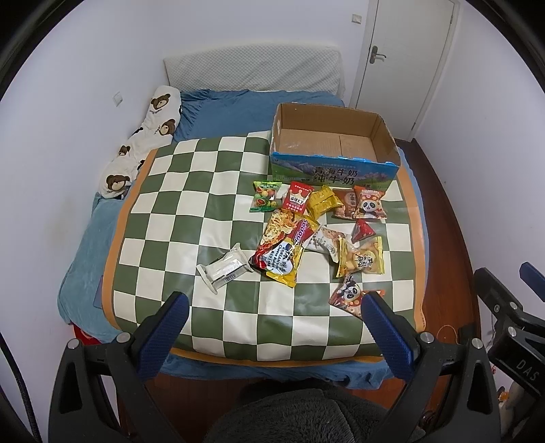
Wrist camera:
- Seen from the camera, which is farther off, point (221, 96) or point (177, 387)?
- point (221, 96)
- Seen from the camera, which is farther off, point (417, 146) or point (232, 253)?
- point (417, 146)
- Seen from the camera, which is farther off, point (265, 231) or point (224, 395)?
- point (224, 395)
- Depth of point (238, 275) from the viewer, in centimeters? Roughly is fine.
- 44cm
